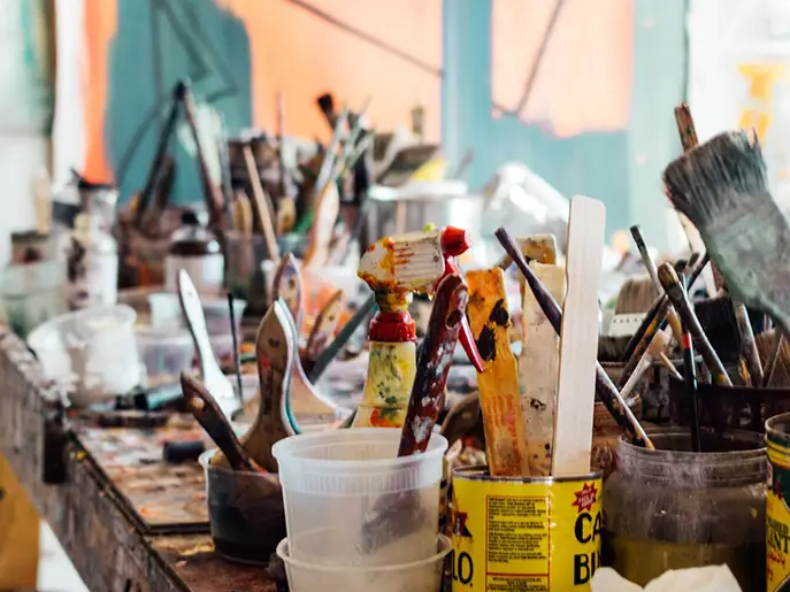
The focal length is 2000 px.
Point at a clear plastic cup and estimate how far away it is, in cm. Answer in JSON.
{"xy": [362, 493], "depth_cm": 120.9}
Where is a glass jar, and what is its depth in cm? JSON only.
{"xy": [690, 508], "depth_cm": 119.5}
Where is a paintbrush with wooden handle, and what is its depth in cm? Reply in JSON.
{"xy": [271, 386], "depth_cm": 145.5}
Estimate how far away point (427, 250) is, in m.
1.299
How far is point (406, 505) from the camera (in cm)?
122.2
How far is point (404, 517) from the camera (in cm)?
122.2
